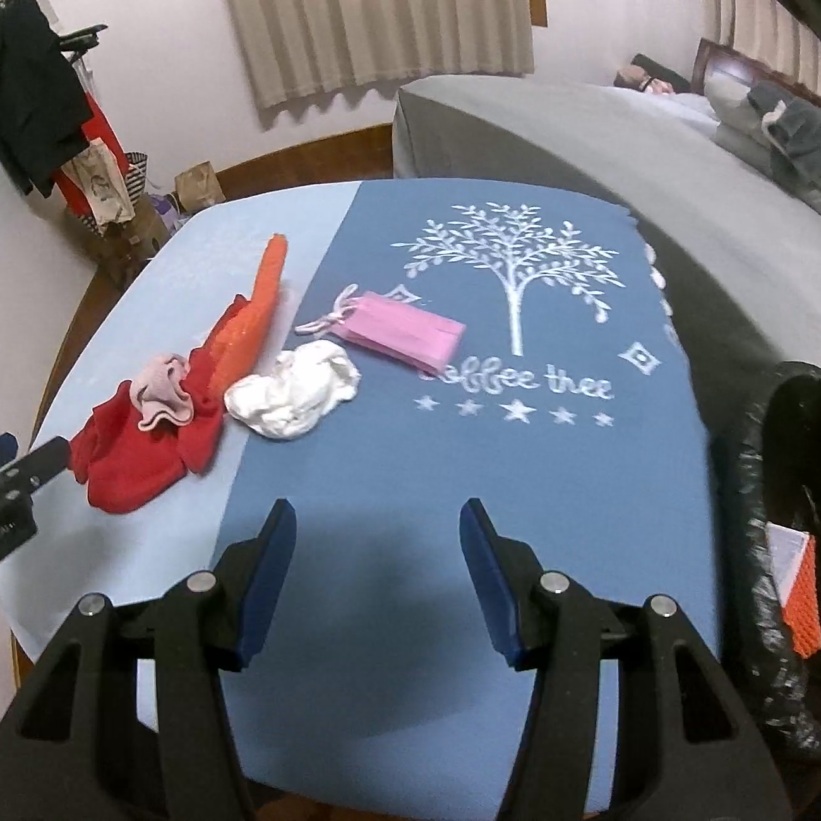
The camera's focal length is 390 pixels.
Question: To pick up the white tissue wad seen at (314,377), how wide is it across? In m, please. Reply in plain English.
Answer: Width-wise, the white tissue wad seen at (314,377) comes in at 0.043 metres.

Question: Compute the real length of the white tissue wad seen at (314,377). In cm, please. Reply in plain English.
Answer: From one end to the other, the white tissue wad seen at (314,377) is roughly 7.4 centimetres.

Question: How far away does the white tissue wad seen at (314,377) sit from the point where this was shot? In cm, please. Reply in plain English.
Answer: Along the camera's viewing axis, the white tissue wad seen at (314,377) is 21.8 centimetres out.

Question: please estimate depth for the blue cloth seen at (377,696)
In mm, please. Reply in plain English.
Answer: Measured from the camera, the blue cloth seen at (377,696) is 151 millimetres away.

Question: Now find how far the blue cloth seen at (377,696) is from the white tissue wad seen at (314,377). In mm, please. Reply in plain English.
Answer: The blue cloth seen at (377,696) lies at a distance from the white tissue wad seen at (314,377) of about 174 millimetres.

